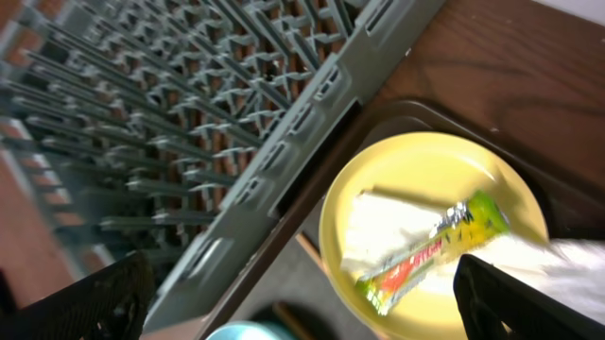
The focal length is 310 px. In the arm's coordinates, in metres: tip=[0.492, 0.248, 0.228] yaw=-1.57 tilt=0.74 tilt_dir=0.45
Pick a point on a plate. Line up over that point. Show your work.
Plate: pixel (429, 165)
Where the gripper would land: (383, 252)
Gap right in the image ≈ 0.048 m
Gap up in the image ≈ 0.082 m
Image right, in the arm's axes = (cos(yaw), sin(yaw)) = (cos(-1.57), sin(-1.57)) = (0.001, -1.000)
Image up, in the arm's axes = (-sin(yaw), cos(yaw)) = (1.000, 0.001)
Move = gap right × image right + gap up × image up = 0.048 × (0.001, -1.000) + 0.082 × (1.000, 0.001) = (0.082, -0.048) m
Target = tip + move = (0.492, 0.248) + (0.082, -0.048) = (0.574, 0.200) m
Distance to move = √(0.082² + (-0.048)²) = 0.095 m
Lined up before moving (within 0.02 m)? 0.095 ≥ 0.02, so no
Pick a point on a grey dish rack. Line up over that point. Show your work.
Grey dish rack: pixel (180, 98)
Where the gripper would land: (383, 252)
Gap right in the image ≈ -0.260 m
Gap up in the image ≈ 0.199 m
Image right, in the arm's axes = (cos(yaw), sin(yaw)) = (cos(-1.57), sin(-1.57)) = (0.001, -1.000)
Image up, in the arm's axes = (-sin(yaw), cos(yaw)) = (1.000, 0.001)
Move = gap right × image right + gap up × image up = -0.260 × (0.001, -1.000) + 0.199 × (1.000, 0.001) = (0.199, 0.260) m
Target = tip + move = (0.492, 0.248) + (0.199, 0.260) = (0.691, 0.508) m
Distance to move = √(0.199² + 0.260²) = 0.327 m
Lined up before moving (within 0.02 m)? 0.327 ≥ 0.02, so no
